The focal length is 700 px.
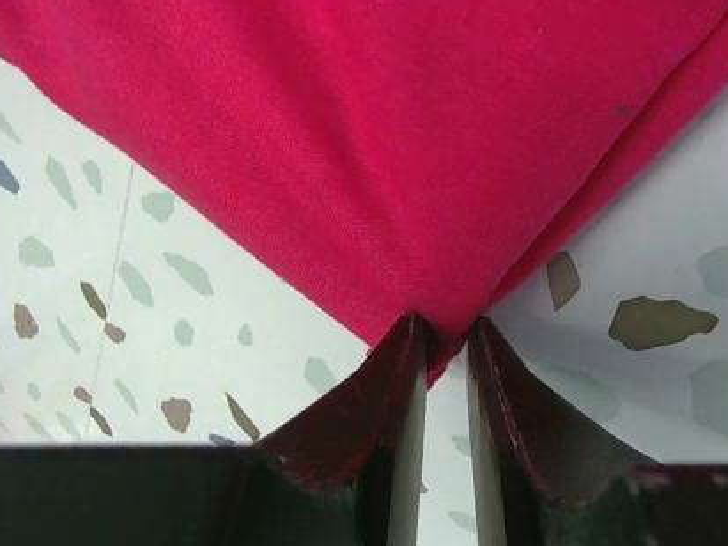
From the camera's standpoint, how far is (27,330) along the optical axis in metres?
0.27

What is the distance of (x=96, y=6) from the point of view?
135 mm

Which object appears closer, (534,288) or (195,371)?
(534,288)

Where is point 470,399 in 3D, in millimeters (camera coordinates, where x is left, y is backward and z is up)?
(-24, -154, -28)

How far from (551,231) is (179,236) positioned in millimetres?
108

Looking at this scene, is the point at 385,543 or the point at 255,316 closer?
the point at 385,543

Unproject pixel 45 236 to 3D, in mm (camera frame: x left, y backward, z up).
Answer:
(99, -231, 12)

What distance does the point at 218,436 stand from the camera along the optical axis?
0.778ft

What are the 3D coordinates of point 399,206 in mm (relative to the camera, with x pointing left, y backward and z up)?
(-7, -134, 13)

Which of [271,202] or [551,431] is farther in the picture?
[271,202]

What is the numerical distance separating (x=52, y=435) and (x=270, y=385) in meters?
0.15

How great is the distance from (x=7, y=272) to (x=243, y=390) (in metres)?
0.10

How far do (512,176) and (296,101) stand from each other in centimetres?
4.4

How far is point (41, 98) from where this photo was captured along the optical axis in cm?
19.4

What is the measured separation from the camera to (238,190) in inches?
5.86

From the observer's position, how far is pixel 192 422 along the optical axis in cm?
24.2

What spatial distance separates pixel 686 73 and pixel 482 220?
0.04m

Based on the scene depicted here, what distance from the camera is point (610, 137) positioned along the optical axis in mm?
106

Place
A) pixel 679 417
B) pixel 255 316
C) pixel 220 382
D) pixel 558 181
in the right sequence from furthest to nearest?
pixel 220 382, pixel 255 316, pixel 679 417, pixel 558 181

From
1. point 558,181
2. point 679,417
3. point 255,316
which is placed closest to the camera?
point 558,181

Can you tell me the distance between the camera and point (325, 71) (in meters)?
0.13

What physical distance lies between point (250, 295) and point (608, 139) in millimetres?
110

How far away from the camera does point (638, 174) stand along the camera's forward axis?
0.360ft
